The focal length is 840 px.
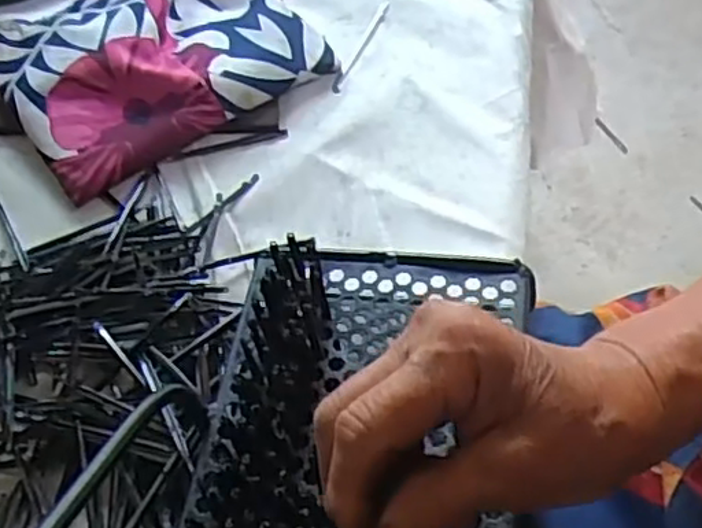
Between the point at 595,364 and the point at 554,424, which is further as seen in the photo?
the point at 595,364

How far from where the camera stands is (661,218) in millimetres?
1252

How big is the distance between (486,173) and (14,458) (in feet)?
1.146

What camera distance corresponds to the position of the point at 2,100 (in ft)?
2.095

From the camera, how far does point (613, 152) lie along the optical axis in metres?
1.333

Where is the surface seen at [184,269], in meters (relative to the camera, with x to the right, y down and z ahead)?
(-0.107, 0.004, 0.538)

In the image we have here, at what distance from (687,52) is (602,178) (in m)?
0.372

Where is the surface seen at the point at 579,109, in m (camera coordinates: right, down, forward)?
(0.241, -0.164, 0.885)

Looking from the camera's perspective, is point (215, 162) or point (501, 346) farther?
point (215, 162)

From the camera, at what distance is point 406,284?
17.03 inches

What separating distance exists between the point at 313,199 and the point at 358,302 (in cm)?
15.7

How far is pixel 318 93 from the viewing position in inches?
25.52

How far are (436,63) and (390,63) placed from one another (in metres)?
0.037

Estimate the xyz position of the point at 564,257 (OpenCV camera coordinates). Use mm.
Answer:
(313, -10, 1232)

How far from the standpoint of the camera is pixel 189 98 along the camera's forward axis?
606 millimetres

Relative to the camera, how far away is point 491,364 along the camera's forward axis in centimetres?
26.2

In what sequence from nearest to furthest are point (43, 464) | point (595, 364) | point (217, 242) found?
point (595, 364) → point (43, 464) → point (217, 242)

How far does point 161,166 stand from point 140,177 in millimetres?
17

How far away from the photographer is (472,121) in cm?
61.6

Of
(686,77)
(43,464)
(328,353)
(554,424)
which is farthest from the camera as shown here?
(686,77)

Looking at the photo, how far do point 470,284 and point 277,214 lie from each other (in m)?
0.185

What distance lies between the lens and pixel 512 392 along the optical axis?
0.263 m
